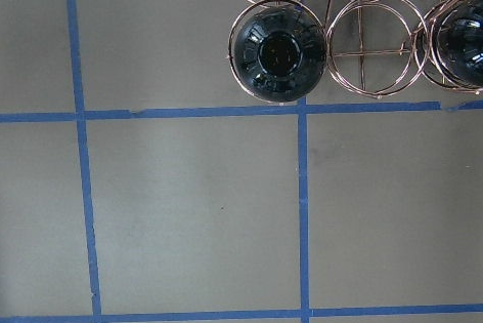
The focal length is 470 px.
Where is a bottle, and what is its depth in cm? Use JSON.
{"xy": [280, 41], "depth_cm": 26.2}
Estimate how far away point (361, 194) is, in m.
0.537
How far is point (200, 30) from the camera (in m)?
0.508
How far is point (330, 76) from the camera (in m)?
0.516
